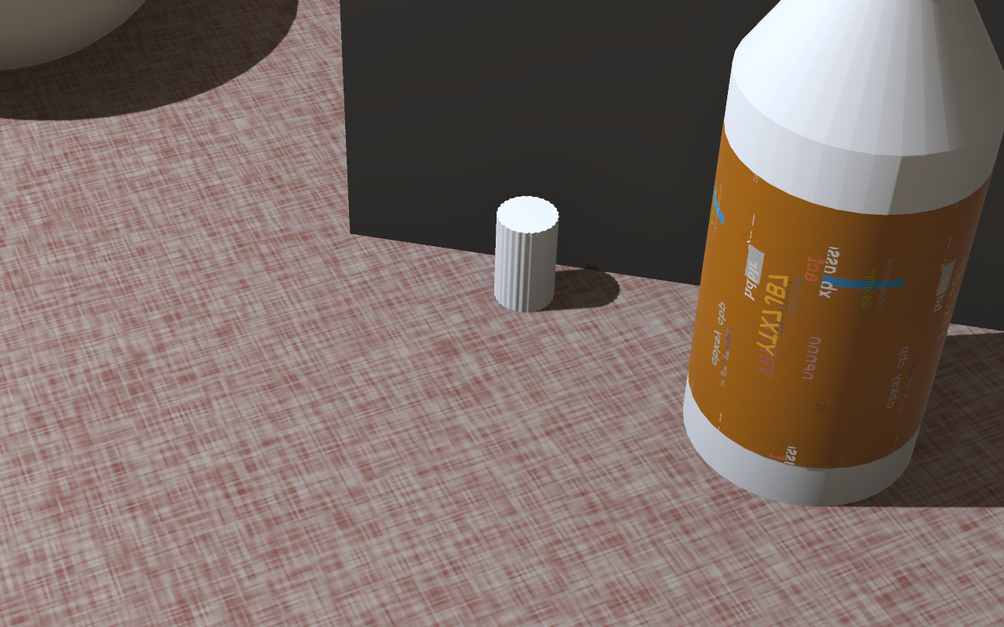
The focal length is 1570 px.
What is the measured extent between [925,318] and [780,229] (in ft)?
0.154

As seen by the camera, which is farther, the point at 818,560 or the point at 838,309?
the point at 818,560

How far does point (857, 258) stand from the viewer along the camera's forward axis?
372 mm

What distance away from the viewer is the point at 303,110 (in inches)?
22.38

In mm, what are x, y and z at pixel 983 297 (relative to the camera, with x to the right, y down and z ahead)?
(147, -5, 479)

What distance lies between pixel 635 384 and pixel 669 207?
0.058 metres

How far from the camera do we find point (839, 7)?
1.156ft

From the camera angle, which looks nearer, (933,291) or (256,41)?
(933,291)

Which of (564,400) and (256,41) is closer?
(564,400)

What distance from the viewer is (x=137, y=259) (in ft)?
1.643

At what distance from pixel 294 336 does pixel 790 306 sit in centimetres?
16.1

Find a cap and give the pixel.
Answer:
[525, 253]

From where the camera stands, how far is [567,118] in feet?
1.537

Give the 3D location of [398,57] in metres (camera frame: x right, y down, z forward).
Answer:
(-0.031, -0.076, 0.467)

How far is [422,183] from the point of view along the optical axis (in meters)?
0.495

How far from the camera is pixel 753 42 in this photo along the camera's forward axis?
1.230 feet

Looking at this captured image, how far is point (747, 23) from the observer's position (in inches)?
17.18

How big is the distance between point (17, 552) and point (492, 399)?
0.137m
